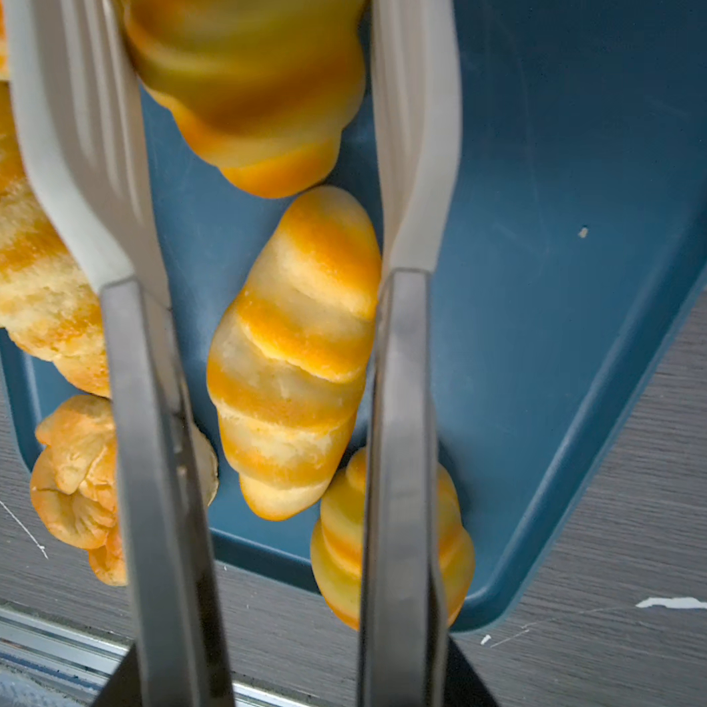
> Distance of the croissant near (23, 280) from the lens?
153mm
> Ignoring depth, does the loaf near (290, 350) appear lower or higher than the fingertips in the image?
higher
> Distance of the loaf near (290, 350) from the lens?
150mm
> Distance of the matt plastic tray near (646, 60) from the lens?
125mm
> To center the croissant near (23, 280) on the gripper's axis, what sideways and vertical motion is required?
left 90mm / up 39mm
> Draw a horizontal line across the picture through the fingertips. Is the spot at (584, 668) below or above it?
below
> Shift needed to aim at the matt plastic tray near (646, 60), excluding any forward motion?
right 100mm / up 99mm
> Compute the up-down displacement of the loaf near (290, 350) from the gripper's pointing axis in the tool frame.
up 20mm
